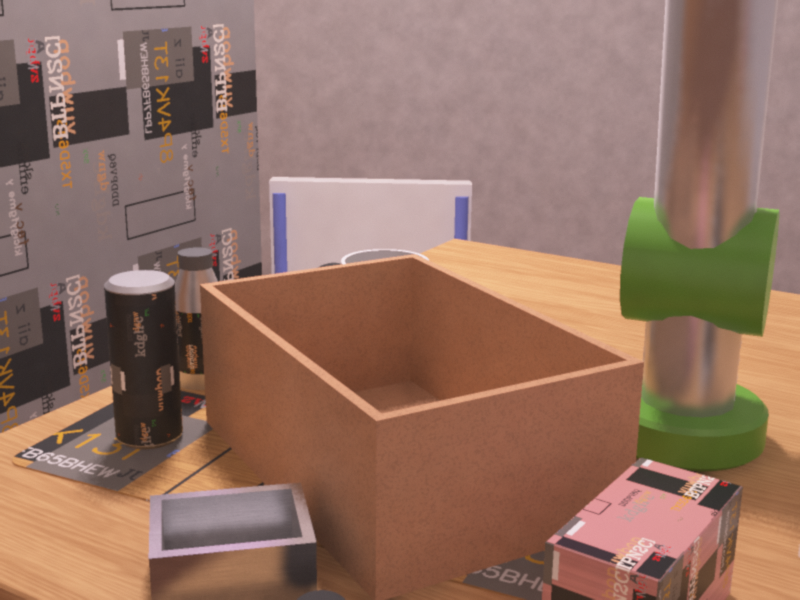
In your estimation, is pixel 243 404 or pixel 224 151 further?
pixel 224 151

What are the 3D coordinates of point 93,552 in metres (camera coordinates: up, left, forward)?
(-0.166, 0.201, 0.708)

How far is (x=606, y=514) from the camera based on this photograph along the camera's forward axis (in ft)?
2.008

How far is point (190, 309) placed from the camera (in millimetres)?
944

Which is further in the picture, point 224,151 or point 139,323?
point 224,151

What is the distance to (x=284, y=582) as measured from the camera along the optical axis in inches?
25.37

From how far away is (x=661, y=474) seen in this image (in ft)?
2.165

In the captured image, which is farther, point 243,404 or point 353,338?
point 353,338

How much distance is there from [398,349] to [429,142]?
276.7 centimetres

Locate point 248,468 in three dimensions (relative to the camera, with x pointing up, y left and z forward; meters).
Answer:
(-0.128, 0.115, 0.822)

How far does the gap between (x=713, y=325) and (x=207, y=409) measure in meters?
0.410

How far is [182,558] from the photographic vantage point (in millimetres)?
626

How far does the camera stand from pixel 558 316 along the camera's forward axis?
1179 millimetres

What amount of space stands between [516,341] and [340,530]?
221mm

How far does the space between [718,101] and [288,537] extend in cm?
41.5

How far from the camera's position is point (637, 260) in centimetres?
80.7

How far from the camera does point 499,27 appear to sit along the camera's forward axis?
354.7 cm
